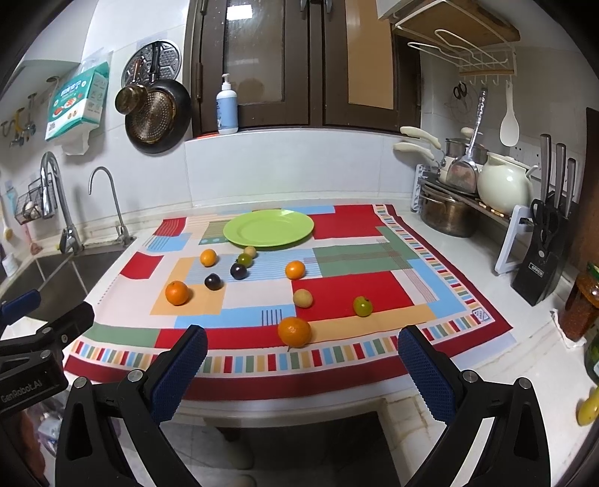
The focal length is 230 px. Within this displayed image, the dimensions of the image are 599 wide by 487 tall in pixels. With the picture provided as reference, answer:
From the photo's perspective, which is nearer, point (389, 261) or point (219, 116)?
point (389, 261)

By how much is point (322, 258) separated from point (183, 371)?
0.396m

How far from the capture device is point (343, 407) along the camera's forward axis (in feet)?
0.658

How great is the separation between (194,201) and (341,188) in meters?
0.454

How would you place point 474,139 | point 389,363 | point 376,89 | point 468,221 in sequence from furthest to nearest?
1. point 376,89
2. point 468,221
3. point 474,139
4. point 389,363

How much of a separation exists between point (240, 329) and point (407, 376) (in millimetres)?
223

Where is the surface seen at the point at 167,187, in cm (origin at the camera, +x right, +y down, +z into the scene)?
(-41.5, -21.5, 59.5)

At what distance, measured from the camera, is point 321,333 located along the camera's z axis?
29.3cm

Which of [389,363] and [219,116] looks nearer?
[389,363]

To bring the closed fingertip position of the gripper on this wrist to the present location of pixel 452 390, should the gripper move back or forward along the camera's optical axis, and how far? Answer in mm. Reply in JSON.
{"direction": "back", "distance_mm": 75}

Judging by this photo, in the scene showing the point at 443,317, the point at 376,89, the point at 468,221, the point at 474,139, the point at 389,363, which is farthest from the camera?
the point at 376,89

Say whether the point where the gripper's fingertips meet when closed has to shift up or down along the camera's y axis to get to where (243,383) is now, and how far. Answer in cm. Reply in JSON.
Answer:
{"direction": "down", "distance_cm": 10.4}

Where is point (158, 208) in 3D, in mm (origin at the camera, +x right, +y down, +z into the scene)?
(-461, -158, 620)

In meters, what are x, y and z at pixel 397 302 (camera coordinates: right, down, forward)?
(0.149, 0.072, 0.341)

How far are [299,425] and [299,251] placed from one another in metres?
0.339

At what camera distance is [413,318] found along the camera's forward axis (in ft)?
1.010

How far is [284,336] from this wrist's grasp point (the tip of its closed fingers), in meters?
0.145

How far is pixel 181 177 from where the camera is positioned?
588 mm

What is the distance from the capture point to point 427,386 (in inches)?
2.76

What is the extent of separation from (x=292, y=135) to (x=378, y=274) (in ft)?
1.449

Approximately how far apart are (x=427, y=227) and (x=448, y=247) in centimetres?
12.2

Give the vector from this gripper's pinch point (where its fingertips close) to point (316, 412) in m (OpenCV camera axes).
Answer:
(0.012, 0.122, 0.068)

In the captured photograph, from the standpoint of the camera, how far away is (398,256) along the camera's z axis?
462 mm

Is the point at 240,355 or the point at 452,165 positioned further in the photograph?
the point at 452,165

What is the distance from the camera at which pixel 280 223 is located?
60.0 cm

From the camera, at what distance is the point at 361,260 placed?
17.82 inches

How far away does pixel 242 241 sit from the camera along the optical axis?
49.9 cm
